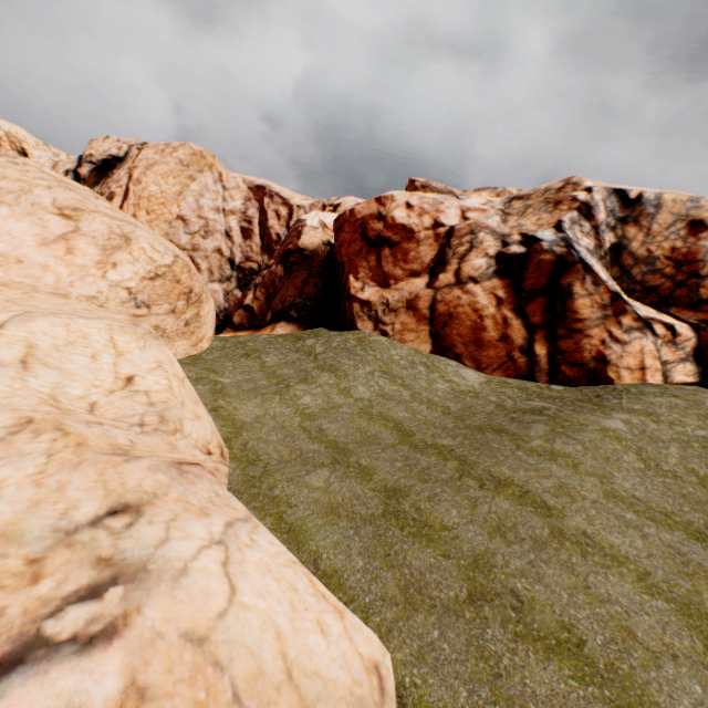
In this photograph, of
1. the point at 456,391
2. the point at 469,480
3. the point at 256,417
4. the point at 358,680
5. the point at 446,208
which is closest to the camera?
the point at 358,680

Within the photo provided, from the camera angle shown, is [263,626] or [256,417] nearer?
[263,626]

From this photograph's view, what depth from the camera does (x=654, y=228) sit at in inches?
870

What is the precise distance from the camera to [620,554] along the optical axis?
8.64 m

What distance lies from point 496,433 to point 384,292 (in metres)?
14.0

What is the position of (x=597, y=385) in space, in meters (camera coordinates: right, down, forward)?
(14.16, 1.83, 20.55)

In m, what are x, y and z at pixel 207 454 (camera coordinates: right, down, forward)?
(-4.48, 3.06, 10.83)

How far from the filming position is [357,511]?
9898 millimetres

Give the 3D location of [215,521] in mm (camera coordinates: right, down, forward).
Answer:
(-2460, 2970, 6273)

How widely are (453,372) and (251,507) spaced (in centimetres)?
1551

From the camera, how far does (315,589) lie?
637cm

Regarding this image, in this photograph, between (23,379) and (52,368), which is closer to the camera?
(23,379)

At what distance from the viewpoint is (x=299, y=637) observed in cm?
532

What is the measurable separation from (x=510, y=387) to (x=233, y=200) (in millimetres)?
48813

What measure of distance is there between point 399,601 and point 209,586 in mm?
4168

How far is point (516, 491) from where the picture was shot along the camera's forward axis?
10680mm

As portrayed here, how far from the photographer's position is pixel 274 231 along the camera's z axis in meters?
47.1

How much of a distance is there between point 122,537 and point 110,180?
2849 inches

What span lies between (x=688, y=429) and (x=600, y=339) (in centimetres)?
703

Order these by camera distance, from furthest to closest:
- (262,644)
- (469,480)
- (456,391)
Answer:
(456,391) → (469,480) → (262,644)

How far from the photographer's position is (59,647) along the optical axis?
372 cm

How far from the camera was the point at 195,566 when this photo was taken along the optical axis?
16.7 ft

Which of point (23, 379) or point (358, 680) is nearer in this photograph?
point (358, 680)
